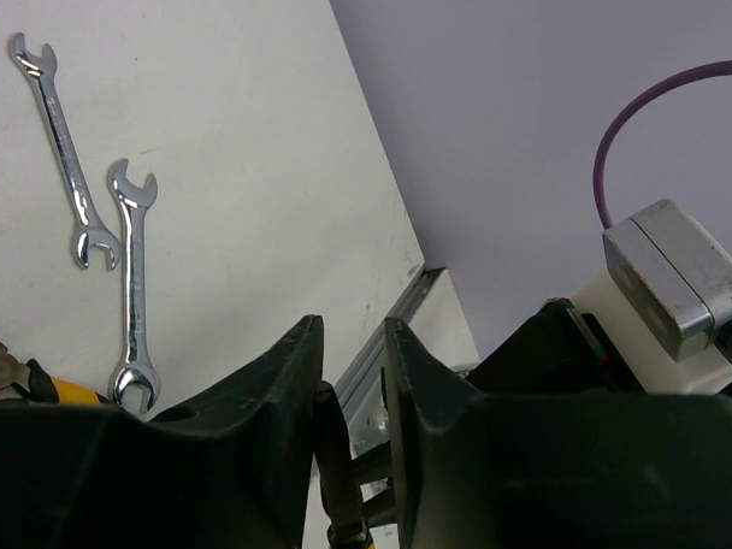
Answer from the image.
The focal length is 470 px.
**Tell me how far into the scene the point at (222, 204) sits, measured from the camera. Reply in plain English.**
The depth of the point at (222, 204) is 40.0 centimeters.

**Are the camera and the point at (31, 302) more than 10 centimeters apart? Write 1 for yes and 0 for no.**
1

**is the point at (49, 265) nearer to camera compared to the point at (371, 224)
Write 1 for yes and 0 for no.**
1

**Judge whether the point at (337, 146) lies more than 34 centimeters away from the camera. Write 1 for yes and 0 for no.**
1

